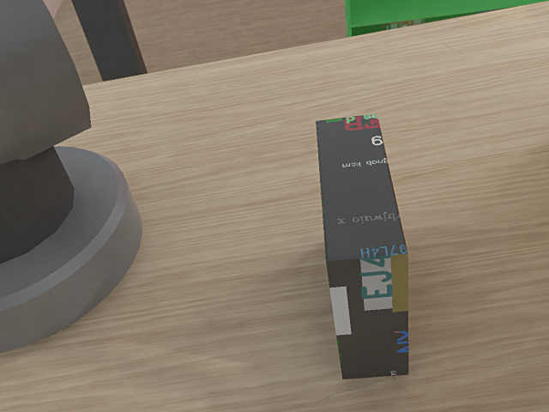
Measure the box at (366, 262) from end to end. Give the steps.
Actual size ~ 11.3 cm
Edge pixels: (352, 116), (378, 376)
Size in the image = sqrt((378 - 352)**2 + (376 - 116)**2) = 261 px
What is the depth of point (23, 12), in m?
0.234
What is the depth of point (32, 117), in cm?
25.2
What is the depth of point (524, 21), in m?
0.463
